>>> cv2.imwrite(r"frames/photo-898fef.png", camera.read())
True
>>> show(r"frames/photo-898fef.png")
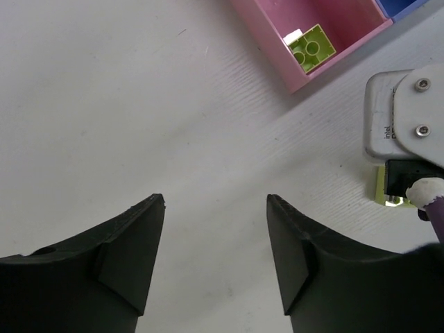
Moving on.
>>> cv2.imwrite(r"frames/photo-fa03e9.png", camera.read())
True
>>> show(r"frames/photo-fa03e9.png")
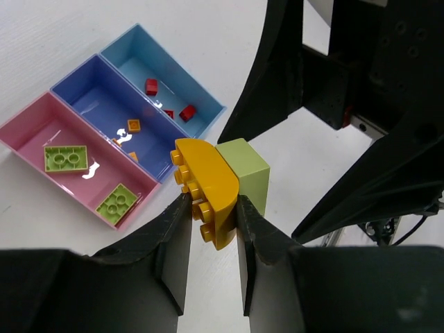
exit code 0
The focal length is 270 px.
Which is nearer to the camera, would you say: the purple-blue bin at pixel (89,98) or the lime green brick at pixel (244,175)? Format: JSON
{"estimate": "lime green brick"}
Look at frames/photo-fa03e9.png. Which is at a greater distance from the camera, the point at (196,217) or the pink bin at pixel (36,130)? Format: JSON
{"estimate": "pink bin at pixel (36,130)"}
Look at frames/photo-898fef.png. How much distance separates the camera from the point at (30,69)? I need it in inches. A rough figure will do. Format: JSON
{"estimate_in": 11}
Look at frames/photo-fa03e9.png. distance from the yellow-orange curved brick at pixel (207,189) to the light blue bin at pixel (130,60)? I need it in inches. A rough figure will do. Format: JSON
{"estimate_in": 14}
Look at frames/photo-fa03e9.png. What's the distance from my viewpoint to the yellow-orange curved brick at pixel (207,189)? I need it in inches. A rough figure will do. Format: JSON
{"estimate_in": 5}
